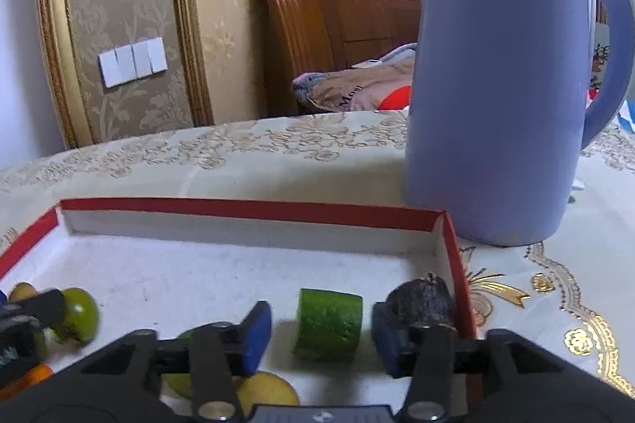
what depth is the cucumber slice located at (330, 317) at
14.5 centimeters
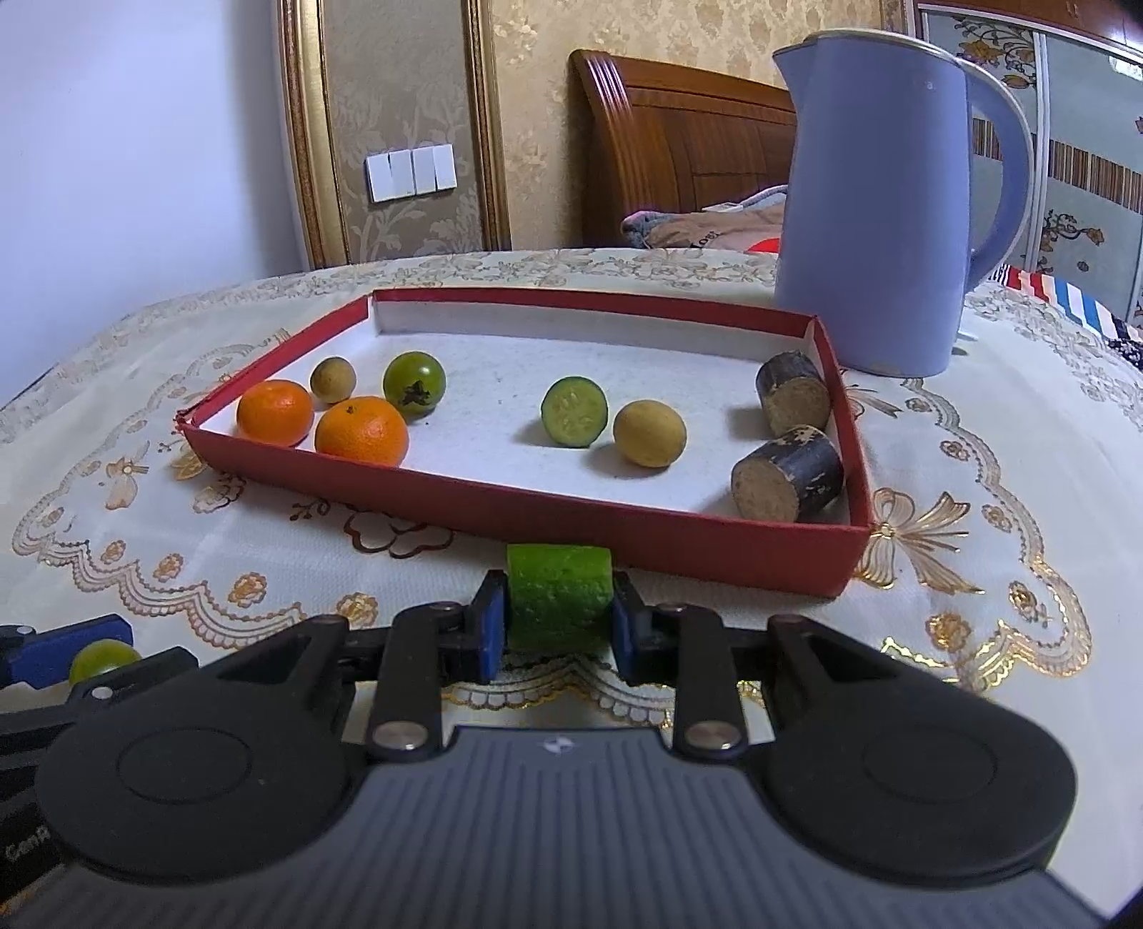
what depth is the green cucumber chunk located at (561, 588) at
12.8 centimeters
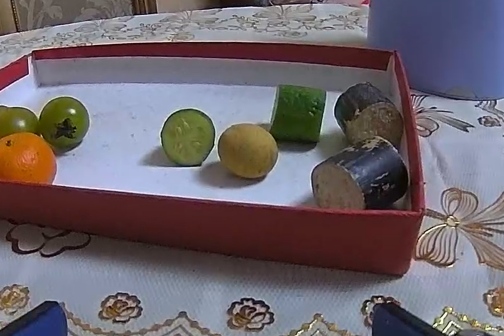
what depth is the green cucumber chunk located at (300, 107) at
26.1 centimeters
